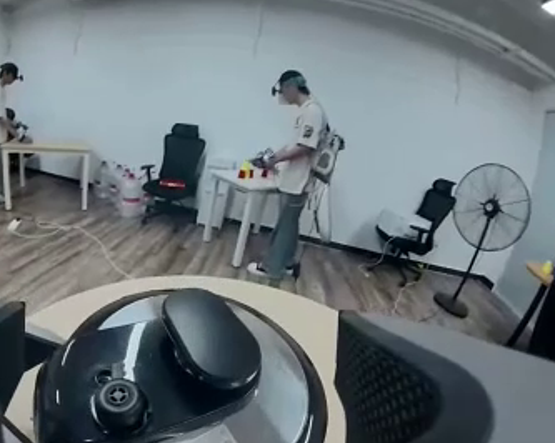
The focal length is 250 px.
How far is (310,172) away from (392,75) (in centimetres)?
193.3

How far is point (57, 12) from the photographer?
2143mm

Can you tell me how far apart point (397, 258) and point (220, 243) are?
2286 millimetres

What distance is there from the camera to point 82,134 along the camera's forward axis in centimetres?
281.6

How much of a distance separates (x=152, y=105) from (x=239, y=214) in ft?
6.066

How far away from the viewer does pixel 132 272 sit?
1.756 m

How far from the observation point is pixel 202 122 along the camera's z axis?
2.880 m

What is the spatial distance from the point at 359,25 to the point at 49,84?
4.643 metres

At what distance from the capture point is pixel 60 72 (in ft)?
8.159

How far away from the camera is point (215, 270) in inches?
86.04

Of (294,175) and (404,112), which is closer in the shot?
(294,175)

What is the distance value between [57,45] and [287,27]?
3571mm

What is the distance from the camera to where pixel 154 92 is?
272.0 cm

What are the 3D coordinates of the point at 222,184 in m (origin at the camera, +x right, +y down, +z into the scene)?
(-0.616, -0.432, 2.853)

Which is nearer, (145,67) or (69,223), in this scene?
(69,223)

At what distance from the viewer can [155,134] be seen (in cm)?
289.4

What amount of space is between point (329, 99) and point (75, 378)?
3.238 m

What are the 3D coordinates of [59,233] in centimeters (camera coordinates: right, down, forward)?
(-204.0, 18.0, 180.0)

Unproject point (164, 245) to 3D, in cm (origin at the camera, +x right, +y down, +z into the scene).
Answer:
(-108.8, 26.0, 230.4)

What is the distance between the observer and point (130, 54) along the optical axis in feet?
8.300

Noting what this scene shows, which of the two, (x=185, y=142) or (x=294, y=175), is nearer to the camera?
(x=294, y=175)
